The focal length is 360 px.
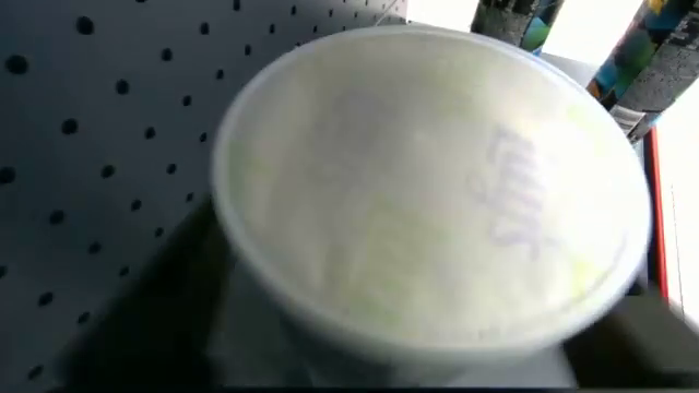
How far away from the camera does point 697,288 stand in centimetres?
25.9

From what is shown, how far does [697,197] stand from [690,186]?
0.012 metres

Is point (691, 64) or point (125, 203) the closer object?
point (125, 203)

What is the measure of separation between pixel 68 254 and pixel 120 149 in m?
0.052

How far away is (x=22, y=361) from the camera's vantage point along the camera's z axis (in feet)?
0.507

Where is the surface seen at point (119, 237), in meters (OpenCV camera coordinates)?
(-0.114, 0.017, 0.178)

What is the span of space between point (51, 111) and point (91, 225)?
0.176ft

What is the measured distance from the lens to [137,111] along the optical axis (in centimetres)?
16.5

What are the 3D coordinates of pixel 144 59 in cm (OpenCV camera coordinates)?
(-9.1, -6.4, 16.0)

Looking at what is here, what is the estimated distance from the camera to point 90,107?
144 mm

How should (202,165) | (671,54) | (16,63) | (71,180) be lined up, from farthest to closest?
(671,54), (202,165), (71,180), (16,63)

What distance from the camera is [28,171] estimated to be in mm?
132

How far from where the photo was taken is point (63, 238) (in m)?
0.152

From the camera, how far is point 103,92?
0.484ft

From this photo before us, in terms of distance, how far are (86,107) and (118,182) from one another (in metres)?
0.038

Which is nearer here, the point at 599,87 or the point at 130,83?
the point at 130,83

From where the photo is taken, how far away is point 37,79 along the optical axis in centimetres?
12.5
